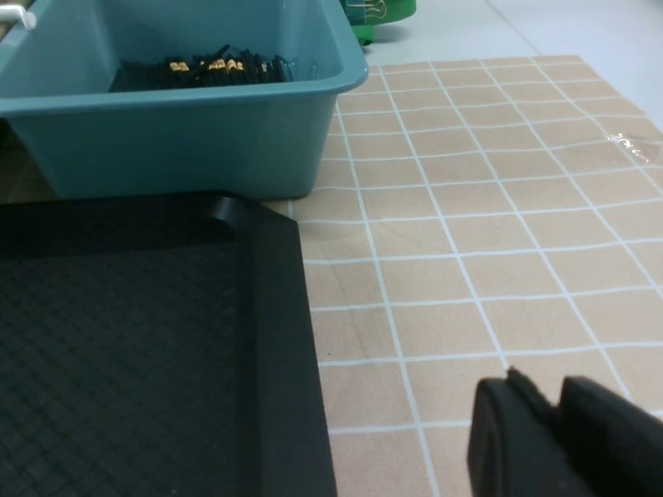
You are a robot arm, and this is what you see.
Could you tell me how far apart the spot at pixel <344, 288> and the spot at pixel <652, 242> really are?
174mm
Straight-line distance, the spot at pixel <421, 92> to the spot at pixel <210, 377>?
316mm
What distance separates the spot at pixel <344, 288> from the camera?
326mm
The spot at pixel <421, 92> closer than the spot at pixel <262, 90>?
nope
